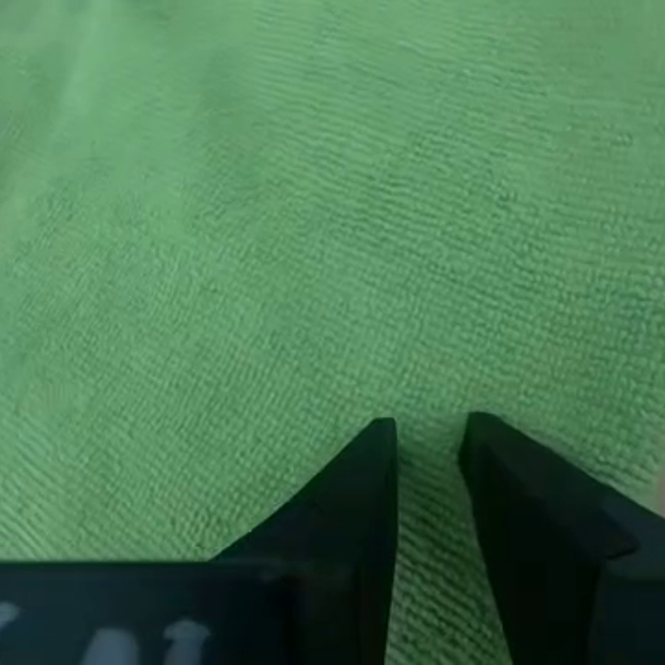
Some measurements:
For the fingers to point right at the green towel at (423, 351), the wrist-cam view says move up.
